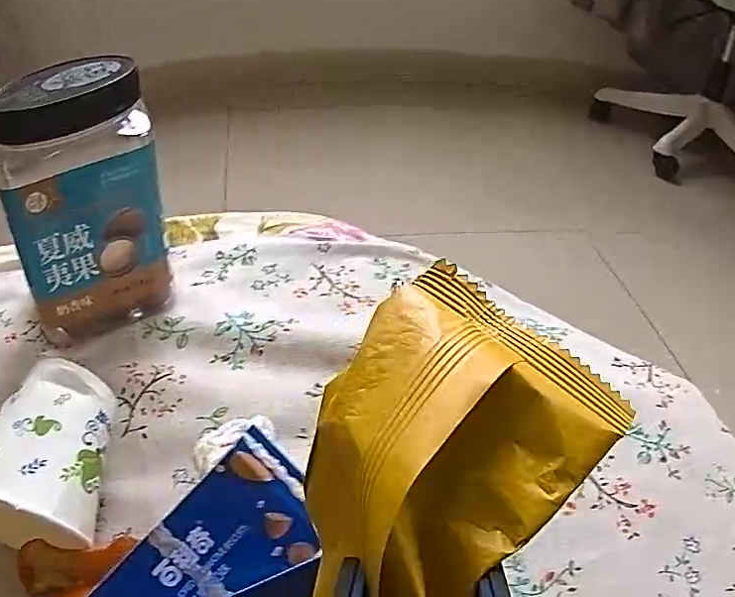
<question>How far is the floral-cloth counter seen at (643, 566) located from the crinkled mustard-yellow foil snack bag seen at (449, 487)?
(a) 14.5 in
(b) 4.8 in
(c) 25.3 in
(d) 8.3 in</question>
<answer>(d) 8.3 in</answer>
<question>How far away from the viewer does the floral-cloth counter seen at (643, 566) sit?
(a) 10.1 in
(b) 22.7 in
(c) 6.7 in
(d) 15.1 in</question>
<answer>(a) 10.1 in</answer>
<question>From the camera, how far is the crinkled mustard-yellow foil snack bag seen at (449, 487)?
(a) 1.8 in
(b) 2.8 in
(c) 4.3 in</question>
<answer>(c) 4.3 in</answer>
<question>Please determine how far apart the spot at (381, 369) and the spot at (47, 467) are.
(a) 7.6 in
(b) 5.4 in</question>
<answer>(a) 7.6 in</answer>
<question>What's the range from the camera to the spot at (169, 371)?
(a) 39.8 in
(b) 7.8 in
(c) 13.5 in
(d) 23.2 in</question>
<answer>(c) 13.5 in</answer>
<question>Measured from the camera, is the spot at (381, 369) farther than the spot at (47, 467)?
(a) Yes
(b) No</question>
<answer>(b) No</answer>
